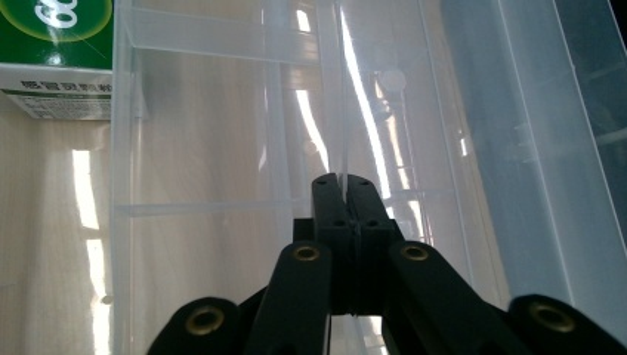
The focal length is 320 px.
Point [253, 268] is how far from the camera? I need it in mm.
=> 270mm.
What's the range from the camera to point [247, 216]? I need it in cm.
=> 27.7cm.
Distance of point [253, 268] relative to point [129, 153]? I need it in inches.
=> 5.4in.
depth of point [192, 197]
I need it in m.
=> 0.265m.
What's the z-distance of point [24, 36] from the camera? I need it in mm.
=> 177mm.
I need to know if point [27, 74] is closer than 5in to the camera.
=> No.
